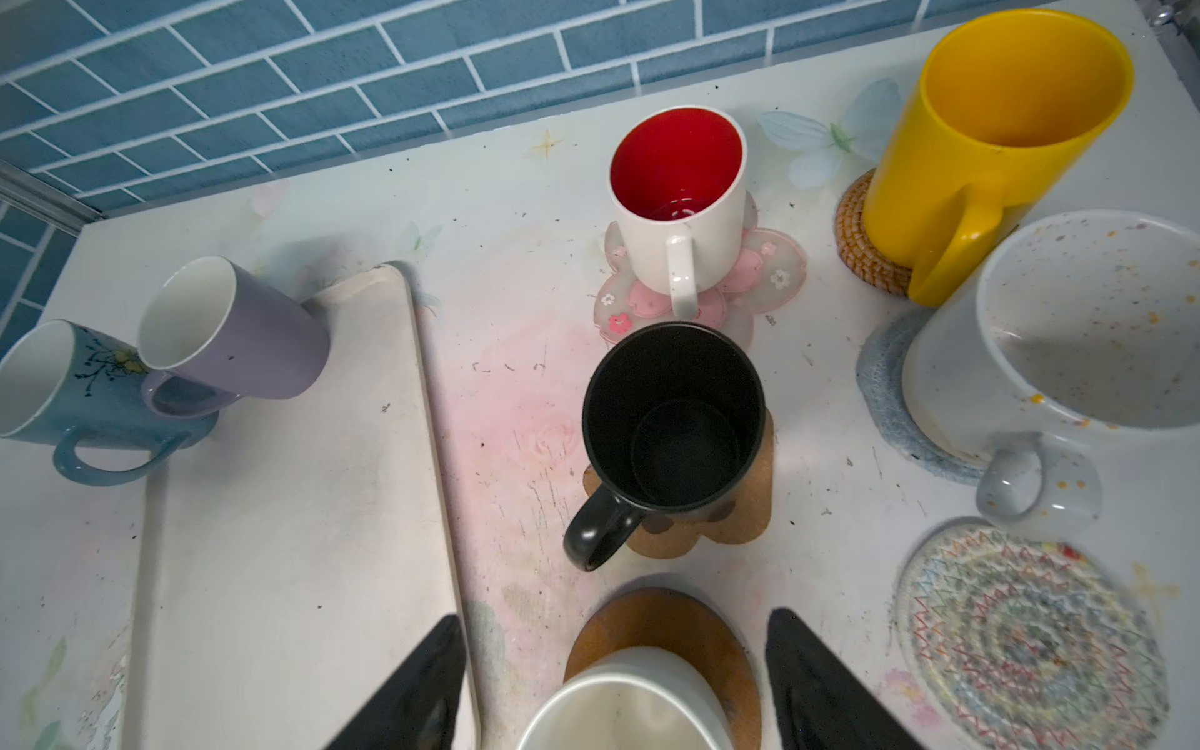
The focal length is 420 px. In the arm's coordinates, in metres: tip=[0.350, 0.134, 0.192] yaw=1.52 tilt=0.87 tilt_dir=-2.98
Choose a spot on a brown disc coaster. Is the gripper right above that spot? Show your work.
Brown disc coaster: pixel (655, 624)
Spot straight below the gripper: (677, 595)
Error right in the image: about -0.013 m
Error up in the image: about -0.015 m
Image right, in the arm's axes = (cos(yaw), sin(yaw)) = (cos(1.52), sin(1.52)) = (0.051, 0.999)
Image up, in the arm's axes = (-sin(yaw), cos(yaw)) = (-0.999, 0.051)
Move = error right * image right + error up * image up = -0.013 * (0.051, 0.999) + (-0.015) * (-0.999, 0.051) = (0.014, -0.014) m
Target = tip + move = (0.350, 0.134) + (0.014, -0.014) = (0.364, 0.120) m
Length of the move = sqrt(0.014^2 + (-0.014)^2) = 0.01980 m
Lined up (within 0.02 m)? 0.01980 < 0.02, so yes
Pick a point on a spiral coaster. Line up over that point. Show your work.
Spiral coaster: pixel (1032, 636)
Spot straight below the gripper: (677, 595)
Error right in the image: about 0.174 m
Error up in the image: about -0.015 m
Image right, in the arm's axes = (cos(yaw), sin(yaw)) = (cos(1.52), sin(1.52)) = (0.051, 0.999)
Image up, in the arm's axes = (-sin(yaw), cos(yaw)) = (-0.999, 0.051)
Move = error right * image right + error up * image up = 0.174 * (0.051, 0.999) + (-0.015) * (-0.999, 0.051) = (0.024, 0.173) m
Target = tip + move = (0.350, 0.134) + (0.024, 0.173) = (0.374, 0.307) m
Length of the move = sqrt(0.024^2 + 0.173^2) = 0.175 m
Lined up before the move (within 0.02 m)? 0.175 >= 0.02, so no
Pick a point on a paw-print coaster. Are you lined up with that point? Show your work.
Paw-print coaster: pixel (733, 525)
Spot straight below the gripper: (677, 595)
Error right in the image: about 0.035 m
Error up in the image: about 0.037 m
Image right, in the arm's axes = (cos(yaw), sin(yaw)) = (cos(1.52), sin(1.52)) = (0.051, 0.999)
Image up, in the arm's axes = (-sin(yaw), cos(yaw)) = (-0.999, 0.051)
Move = error right * image right + error up * image up = 0.035 * (0.051, 0.999) + 0.037 * (-0.999, 0.051) = (-0.035, 0.037) m
Target = tip + move = (0.350, 0.134) + (-0.035, 0.037) = (0.315, 0.171) m
Length of the move = sqrt((-0.035)^2 + 0.037^2) = 0.051 m
Lined up (within 0.02 m)? 0.051 >= 0.02, so no
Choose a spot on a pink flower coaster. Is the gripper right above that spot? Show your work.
Pink flower coaster: pixel (760, 272)
Spot straight below the gripper: (677, 595)
Error right in the image: about 0.072 m
Error up in the image: about 0.203 m
Image right, in the arm's axes = (cos(yaw), sin(yaw)) = (cos(1.52), sin(1.52)) = (0.051, 0.999)
Image up, in the arm's axes = (-sin(yaw), cos(yaw)) = (-0.999, 0.051)
Move = error right * image right + error up * image up = 0.072 * (0.051, 0.999) + 0.203 * (-0.999, 0.051) = (-0.199, 0.082) m
Target = tip + move = (0.350, 0.134) + (-0.199, 0.082) = (0.151, 0.216) m
Length of the move = sqrt((-0.199)^2 + 0.082^2) = 0.215 m
Lined up (within 0.02 m)? 0.215 >= 0.02, so no
